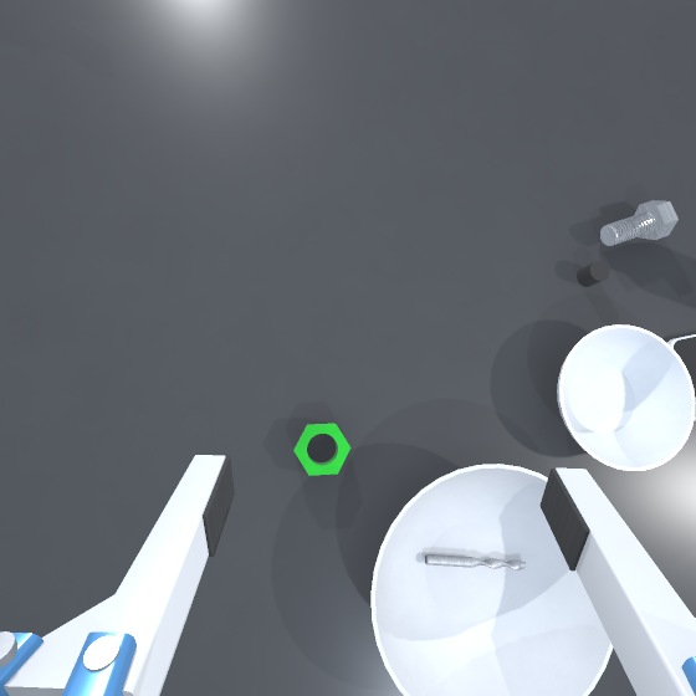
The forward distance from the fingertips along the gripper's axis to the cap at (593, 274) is 30.7 centimeters.
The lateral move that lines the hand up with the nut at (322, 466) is 3.4 centimeters left.
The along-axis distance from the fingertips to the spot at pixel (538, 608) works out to 14.6 centimeters.
